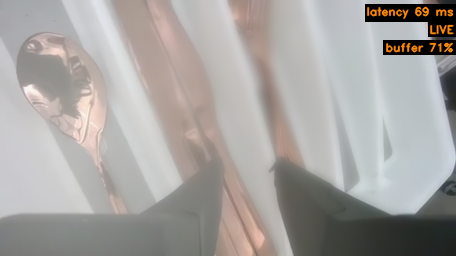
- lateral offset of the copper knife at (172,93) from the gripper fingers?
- Left: 0.045m
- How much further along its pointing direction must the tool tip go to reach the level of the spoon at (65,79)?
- ~0.013m
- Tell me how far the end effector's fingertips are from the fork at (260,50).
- ~0.097m
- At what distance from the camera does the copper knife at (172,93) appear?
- ~0.141m
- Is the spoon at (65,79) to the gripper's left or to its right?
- Left
